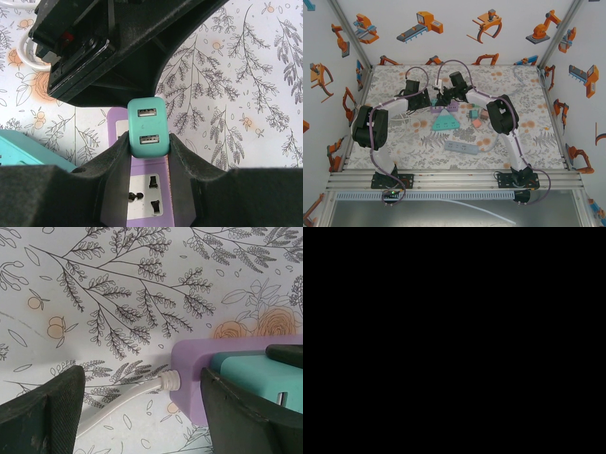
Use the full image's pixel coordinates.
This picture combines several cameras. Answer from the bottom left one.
Looking at this photo, is pixel <109, 402> or pixel <255, 398> farther from where the picture was taken?
Pixel <109, 402>
Which is nearer to us in this shot, pixel <155, 375> or pixel <258, 390>?
Pixel <258, 390>
Give the 3D distance separating pixel <143, 411> and pixel <266, 269>.
Roughly 13.6 centimetres
Give me the depth of pixel <143, 411>.
Roughly 18.4 centimetres
What's the camera's distance to pixel <266, 269>?
Roughly 18.8 centimetres
How far off is pixel <133, 287> from whoever took this picture?
Roughly 16.1 centimetres
